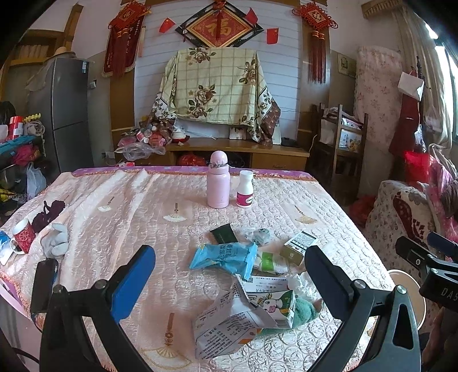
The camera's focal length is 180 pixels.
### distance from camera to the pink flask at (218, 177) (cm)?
Roughly 48.7 cm from the viewpoint.

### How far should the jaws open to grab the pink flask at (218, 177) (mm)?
Just about 65 mm.

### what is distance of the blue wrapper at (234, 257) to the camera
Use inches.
12.3 in or so.

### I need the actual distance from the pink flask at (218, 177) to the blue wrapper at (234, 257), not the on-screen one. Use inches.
Just about 9.6 in.

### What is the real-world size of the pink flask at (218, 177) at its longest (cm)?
My estimate is 17.2 cm.

